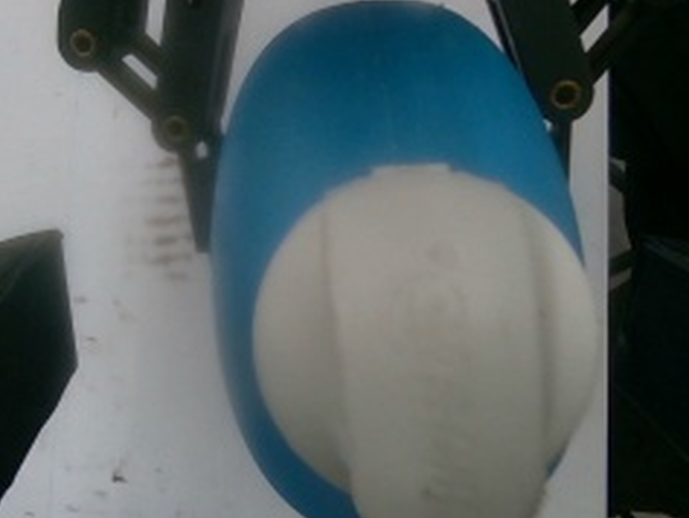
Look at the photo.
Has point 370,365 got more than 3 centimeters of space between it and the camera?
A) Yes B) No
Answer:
A
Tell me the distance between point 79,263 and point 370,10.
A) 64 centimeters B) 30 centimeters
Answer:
B
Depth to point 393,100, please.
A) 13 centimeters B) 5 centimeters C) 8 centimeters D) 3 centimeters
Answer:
C
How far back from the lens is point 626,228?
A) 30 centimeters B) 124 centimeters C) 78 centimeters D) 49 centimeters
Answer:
D
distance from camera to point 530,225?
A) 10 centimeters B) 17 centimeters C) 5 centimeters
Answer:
C
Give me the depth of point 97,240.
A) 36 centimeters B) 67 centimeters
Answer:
A
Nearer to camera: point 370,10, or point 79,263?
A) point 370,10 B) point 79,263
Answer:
A
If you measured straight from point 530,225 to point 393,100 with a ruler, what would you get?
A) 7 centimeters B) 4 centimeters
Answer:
B
